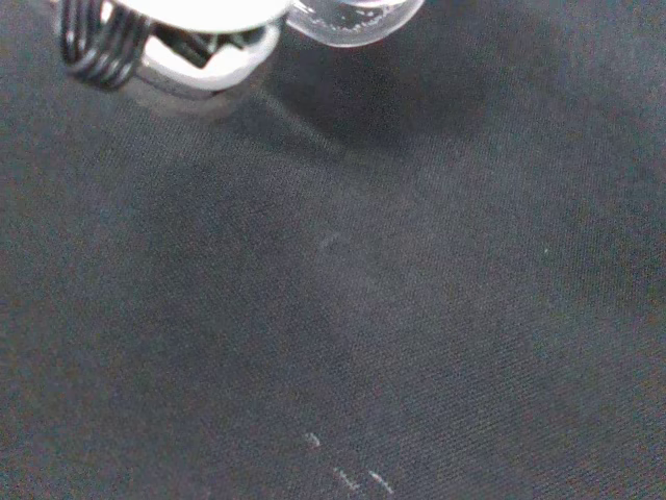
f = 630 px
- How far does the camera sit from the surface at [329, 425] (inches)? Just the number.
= 4.8
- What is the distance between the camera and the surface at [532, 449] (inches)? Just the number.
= 5.0
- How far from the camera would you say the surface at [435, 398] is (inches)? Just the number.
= 5.0
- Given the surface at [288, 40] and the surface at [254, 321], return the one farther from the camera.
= surface at [288, 40]
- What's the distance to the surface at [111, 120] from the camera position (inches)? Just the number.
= 5.4
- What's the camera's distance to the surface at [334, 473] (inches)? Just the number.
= 4.7
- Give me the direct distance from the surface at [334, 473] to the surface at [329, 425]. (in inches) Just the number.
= 0.3
